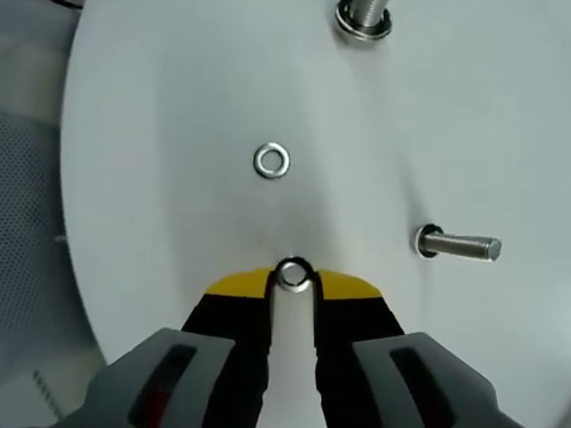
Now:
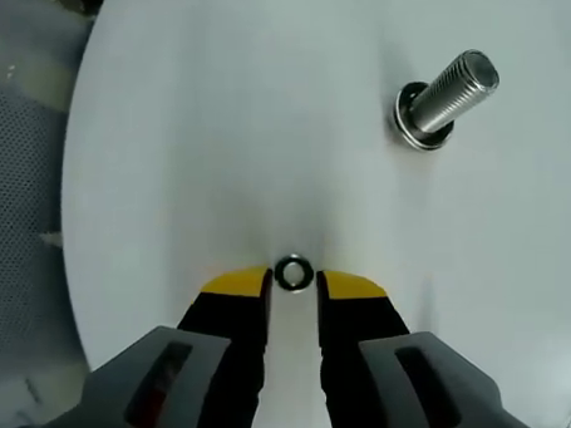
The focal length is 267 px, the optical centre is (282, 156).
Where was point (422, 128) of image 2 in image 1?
[364, 24]
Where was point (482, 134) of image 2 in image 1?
[430, 35]
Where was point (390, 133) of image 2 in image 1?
[340, 39]
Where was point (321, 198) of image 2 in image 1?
[291, 97]
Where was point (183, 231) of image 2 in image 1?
[174, 151]
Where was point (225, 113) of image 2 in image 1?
[199, 51]
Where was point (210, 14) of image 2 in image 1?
out of view
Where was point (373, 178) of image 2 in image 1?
[334, 75]
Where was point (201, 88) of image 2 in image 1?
[178, 39]
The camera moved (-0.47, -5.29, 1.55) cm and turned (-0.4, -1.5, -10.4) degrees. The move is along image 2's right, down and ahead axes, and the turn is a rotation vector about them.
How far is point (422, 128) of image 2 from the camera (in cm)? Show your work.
In image 1: (364, 24)
Lens distortion: too large to triangulate
Estimated depth ~ 11.7 cm
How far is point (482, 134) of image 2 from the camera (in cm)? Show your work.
In image 1: (430, 35)
Lens distortion: too large to triangulate
Estimated depth ~ 13.6 cm
